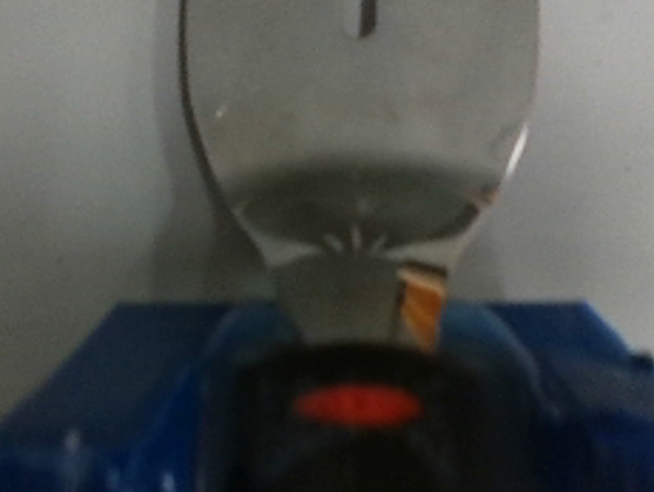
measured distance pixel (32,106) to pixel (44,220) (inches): 0.6
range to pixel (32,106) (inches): 4.2
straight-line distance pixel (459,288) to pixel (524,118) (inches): 0.8
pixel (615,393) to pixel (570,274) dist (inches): 1.7
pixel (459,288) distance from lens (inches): 4.1
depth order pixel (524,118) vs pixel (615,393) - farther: pixel (524,118)
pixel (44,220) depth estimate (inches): 4.1
